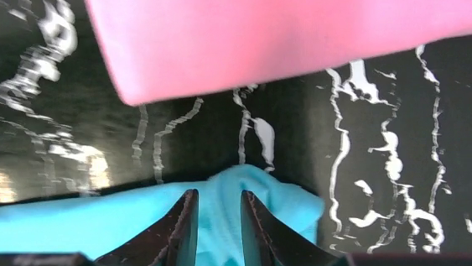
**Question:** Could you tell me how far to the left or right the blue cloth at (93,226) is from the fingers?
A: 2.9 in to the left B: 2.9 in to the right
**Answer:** A: 2.9 in to the left

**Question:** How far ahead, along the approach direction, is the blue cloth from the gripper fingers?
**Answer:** 0.4 in

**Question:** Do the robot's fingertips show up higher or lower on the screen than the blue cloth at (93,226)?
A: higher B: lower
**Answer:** A: higher

